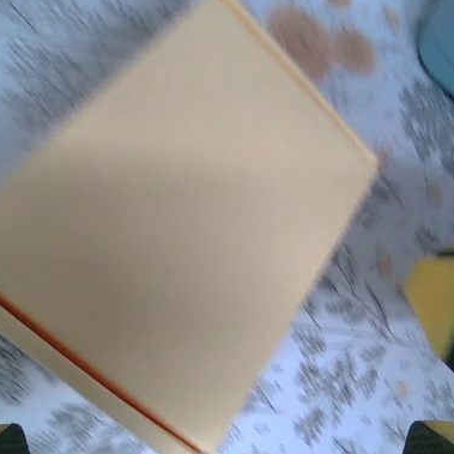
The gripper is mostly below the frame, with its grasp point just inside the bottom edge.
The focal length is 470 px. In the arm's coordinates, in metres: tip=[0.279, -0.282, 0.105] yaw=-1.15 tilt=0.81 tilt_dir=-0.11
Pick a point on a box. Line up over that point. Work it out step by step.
Box: at (157, 225)
Going straight down, the gripper lands at: (132, 424)
Gap right in the picture ≈ 0.006 m
Gap up in the picture ≈ 0.062 m
Picture right, in the arm's axes = (cos(yaw), sin(yaw)) = (cos(-1.15), sin(-1.15)) = (0.408, -0.913)
Picture up, in the arm's axes = (-sin(yaw), cos(yaw)) = (0.913, 0.408)
Move = gap right × picture right + gap up × picture up = 0.006 × (0.408, -0.913) + 0.062 × (0.913, 0.408) = (0.059, 0.020) m
New position = tip + move = (0.279, -0.282) + (0.059, 0.020) = (0.338, -0.262) m
Length of the move = √(0.059² + 0.020²) = 0.062 m
Already lined up (within 0.02 m)? 0.062 ≥ 0.02, so no
